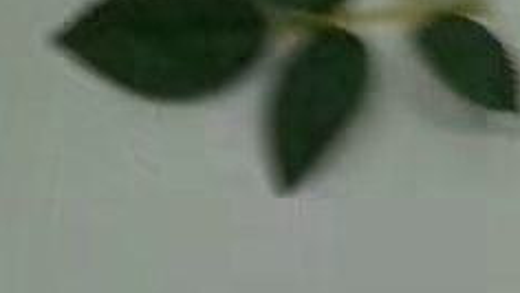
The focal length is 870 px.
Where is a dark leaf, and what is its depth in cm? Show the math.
Position in the image: (177, 34)
Endpoints: (60, 37), (265, 37)
Apparent span = 265 - 60 = 205 px
True span: about 7.3 cm
Distance from the camera = focal length * true span / apparent span = 870 * 7.3 / 205 = 31.0 cm
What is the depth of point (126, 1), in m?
0.302
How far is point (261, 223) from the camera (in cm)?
29.3
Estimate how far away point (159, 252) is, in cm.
29.2
